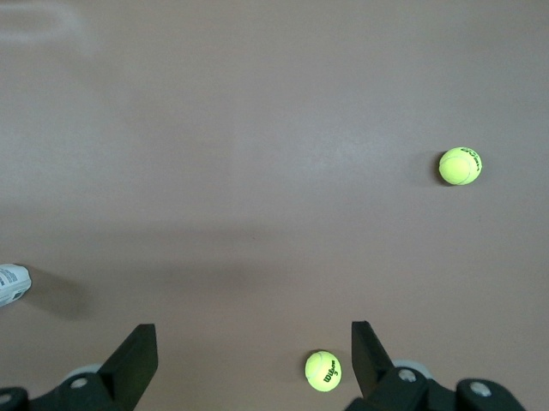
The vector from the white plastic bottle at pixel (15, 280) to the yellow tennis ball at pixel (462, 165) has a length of 33.1 inches.
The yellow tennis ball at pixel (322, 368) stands 2.5 inches high.
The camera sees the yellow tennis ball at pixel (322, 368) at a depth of 23.8 inches.
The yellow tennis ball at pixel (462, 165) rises 2.2 inches from the floor.
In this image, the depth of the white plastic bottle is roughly 24.5 inches.
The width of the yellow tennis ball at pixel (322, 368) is 2.5 inches.
